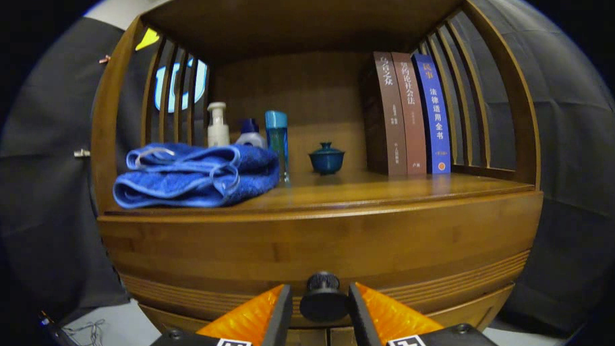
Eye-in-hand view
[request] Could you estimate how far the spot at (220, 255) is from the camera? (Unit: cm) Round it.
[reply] It's about 16 cm away.
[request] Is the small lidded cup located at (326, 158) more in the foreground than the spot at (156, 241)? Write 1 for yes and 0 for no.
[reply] 0
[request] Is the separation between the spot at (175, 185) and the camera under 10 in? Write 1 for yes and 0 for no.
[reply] 1
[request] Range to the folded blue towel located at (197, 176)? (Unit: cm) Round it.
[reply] It's about 19 cm away.
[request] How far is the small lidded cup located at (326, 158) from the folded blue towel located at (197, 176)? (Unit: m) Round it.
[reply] Best guess: 0.25 m.
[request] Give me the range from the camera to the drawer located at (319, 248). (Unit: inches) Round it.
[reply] 6 in or so.
